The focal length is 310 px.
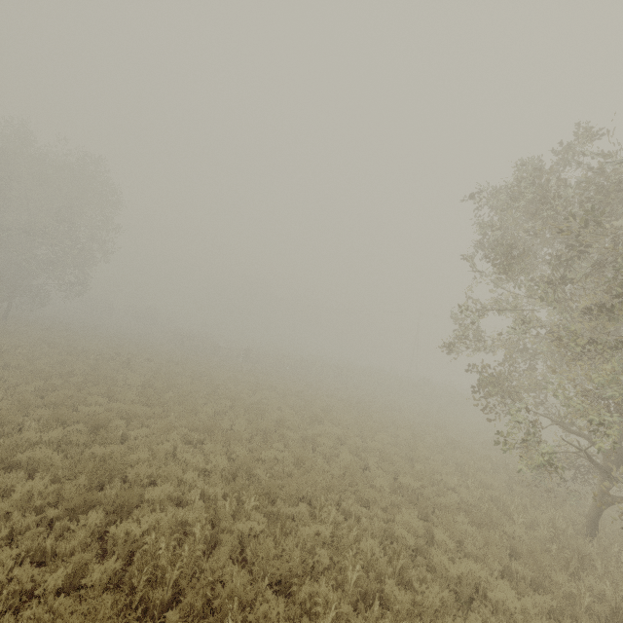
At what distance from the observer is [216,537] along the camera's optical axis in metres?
6.27

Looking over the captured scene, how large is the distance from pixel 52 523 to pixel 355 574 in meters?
5.79

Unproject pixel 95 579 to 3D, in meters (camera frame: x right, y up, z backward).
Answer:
(-3.16, -3.93, -4.57)

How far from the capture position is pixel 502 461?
13930 mm

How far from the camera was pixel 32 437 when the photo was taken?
26.9ft

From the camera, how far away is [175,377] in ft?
63.5

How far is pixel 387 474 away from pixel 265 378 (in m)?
15.1

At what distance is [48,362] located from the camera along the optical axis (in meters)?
16.5

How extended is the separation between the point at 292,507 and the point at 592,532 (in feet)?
27.2

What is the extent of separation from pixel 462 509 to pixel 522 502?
2339mm

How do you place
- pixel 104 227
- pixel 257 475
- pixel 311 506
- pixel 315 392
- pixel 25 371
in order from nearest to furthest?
pixel 311 506
pixel 257 475
pixel 25 371
pixel 315 392
pixel 104 227

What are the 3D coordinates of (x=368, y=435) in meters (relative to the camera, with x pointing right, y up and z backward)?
(2.72, -5.92, -14.85)

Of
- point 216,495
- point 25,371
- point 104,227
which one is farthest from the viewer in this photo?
point 104,227

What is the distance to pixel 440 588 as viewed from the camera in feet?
19.3

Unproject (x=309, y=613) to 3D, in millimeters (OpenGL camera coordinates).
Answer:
(-37, -4651, -4793)

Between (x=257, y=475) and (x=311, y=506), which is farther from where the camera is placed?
(x=257, y=475)

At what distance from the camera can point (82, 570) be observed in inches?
184

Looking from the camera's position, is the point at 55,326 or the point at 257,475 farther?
the point at 55,326

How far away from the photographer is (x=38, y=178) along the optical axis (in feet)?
86.7

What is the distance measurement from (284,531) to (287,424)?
23.1 feet

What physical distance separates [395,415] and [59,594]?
1803 centimetres
